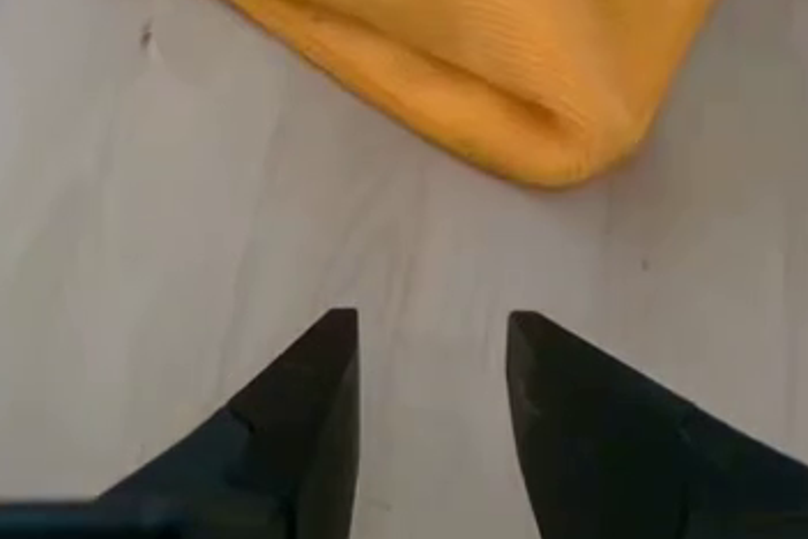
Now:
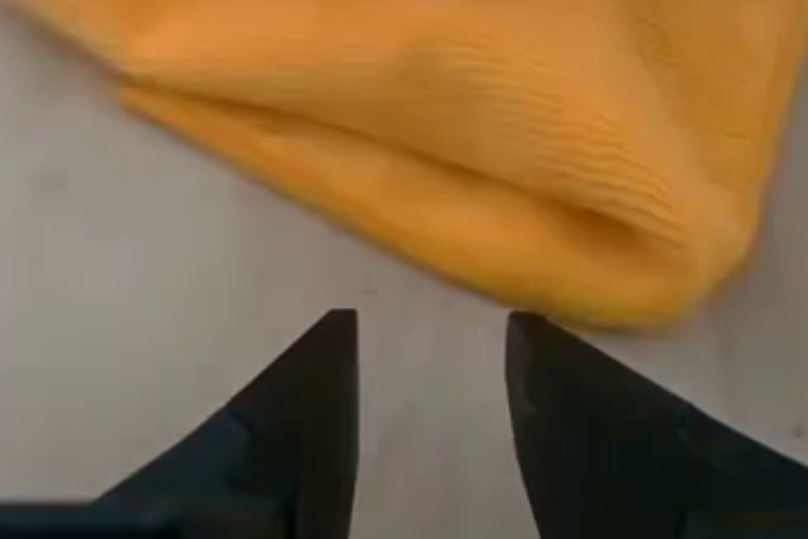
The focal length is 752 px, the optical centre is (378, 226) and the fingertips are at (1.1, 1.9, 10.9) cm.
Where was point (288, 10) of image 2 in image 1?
out of view
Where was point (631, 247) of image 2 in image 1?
[556, 130]
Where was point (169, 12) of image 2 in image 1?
out of view
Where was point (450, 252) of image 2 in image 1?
[431, 120]
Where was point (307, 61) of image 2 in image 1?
out of view
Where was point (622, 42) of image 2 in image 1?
out of view
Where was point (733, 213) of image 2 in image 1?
[633, 117]
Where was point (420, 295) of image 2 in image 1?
[406, 150]
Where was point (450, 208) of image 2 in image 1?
[436, 89]
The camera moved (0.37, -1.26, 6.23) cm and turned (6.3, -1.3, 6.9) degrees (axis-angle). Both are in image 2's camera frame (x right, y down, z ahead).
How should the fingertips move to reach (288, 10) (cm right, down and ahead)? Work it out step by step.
In image 1: out of view, so can't triangulate
Depth ≈ 14.9 cm
Right of the camera = (x - centre x) * depth / focal length = (288 - 378) * 14.9 / 752 = -1.8 cm
Down from the camera = (y - centre y) * depth / focal length = (10 - 226) * 14.9 / 752 = -4.3 cm
Offset = (right, down, depth) - fingertips = (-1.8, -4.3, 14.9) - (1.1, 1.9, 10.9) = (-2.9, -6.2, 4.0) cm
Would closing now pinch that exact spot? no
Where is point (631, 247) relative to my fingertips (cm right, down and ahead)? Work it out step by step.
In image 1: (556, 130)
Lens distortion: small
Corrected for the turn = (556, 130) rotated by (-6.3, 1.3, -6.9) degrees = (564, 191)
Parallax in x = 564 - 631 = -67 px
Pixels from centre = 564 - 378 = 186 px
Depth = (focal length * move right - pixels from centre * move ahead) / parallax = (752 * 0.37 - 186 * 6.23) / (-67) = (278.24 - 1158.78) / (-67) = -880.54 / (-67) = 13.1 cm
Right of the camera = (x - centre x) * depth / focal length = (631 - 378) * 13.1 / 752 = 4.4 cm
Down from the camera = (y - centre y) * depth / focal length = (247 - 226) * 13.1 / 752 = 0.4 cm
Offset = (right, down, depth) - fingertips = (4.4, 0.4, 13.1) - (1.1, 1.9, 10.9) = (3.3, -1.5, 2.2) cm
Would closing now pinch that exact spot? no
